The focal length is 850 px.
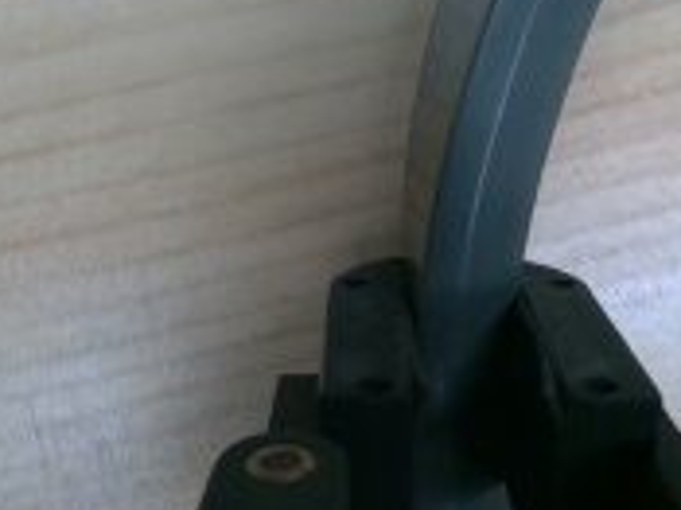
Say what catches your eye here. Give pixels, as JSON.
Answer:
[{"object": "grey band", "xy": [496, 169]}]

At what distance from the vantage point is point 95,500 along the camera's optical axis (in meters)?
0.123

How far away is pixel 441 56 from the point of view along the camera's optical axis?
0.090 m

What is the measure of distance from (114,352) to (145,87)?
0.120 feet

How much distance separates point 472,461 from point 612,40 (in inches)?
2.44

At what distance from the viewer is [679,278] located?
0.407 feet

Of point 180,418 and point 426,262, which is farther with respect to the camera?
point 180,418

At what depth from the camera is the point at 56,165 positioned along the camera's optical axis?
0.113 metres

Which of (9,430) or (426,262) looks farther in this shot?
(9,430)

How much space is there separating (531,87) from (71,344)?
72 mm

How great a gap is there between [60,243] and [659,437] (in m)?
0.080

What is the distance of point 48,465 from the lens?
12.1 cm

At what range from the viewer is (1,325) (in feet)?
0.381

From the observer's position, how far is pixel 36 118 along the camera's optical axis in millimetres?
111

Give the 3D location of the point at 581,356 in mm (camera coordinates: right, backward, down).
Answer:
(23, -79, 10)

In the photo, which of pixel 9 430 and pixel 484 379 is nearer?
pixel 484 379

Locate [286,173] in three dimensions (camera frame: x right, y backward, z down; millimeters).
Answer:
(-7, -116, -11)

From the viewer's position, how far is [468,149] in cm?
8.3
